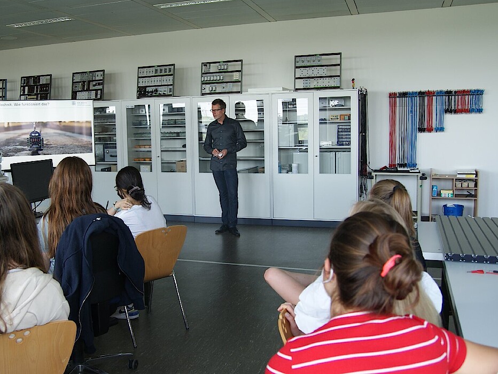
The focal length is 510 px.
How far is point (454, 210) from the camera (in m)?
6.43
